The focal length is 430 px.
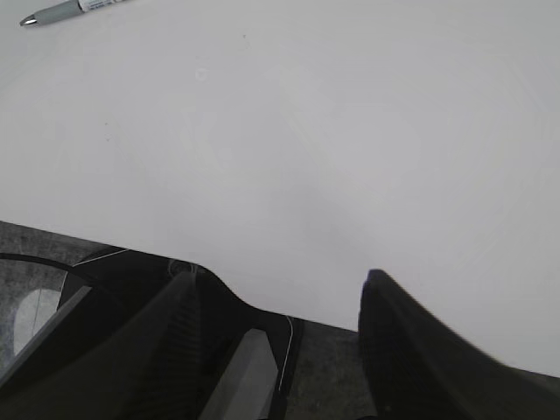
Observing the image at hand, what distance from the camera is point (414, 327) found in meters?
0.086

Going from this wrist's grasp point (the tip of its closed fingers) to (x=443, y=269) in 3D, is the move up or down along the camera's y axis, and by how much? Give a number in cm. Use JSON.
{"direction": "down", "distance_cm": 3.4}

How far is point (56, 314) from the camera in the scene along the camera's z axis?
771 mm

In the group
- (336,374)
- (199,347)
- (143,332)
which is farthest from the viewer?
(336,374)

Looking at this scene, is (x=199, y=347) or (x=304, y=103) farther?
(x=304, y=103)

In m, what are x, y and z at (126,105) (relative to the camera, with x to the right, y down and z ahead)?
(-0.130, -0.074, 0.361)

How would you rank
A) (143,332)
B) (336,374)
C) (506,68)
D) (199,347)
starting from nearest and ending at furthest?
(143,332), (199,347), (506,68), (336,374)

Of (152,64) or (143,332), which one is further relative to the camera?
(152,64)

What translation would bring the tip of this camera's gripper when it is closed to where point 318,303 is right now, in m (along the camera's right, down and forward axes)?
(0.030, 0.062, 0.220)

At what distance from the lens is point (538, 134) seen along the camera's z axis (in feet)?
1.103

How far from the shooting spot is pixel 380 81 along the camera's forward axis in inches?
13.67

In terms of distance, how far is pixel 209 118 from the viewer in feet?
1.167

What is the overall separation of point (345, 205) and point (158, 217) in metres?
0.153

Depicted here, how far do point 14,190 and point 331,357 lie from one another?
2.879 ft

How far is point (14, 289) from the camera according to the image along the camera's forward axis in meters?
1.149

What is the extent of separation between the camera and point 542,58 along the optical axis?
33.9 centimetres

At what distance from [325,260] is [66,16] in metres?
0.297

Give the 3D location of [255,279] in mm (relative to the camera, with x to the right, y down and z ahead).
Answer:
(-21, 69, 346)

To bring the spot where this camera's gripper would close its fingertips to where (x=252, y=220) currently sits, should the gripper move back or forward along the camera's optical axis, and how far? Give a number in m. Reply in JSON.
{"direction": "forward", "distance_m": 0.227}

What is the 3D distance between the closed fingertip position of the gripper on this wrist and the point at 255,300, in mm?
233

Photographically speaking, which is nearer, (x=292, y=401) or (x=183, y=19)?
(x=183, y=19)

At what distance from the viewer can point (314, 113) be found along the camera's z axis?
350 millimetres

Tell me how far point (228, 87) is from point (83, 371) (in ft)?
1.009

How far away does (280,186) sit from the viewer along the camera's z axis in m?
0.348

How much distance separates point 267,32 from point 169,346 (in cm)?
31.4

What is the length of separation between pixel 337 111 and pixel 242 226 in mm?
121

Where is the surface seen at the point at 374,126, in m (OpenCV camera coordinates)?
(0.075, -0.054, 0.346)
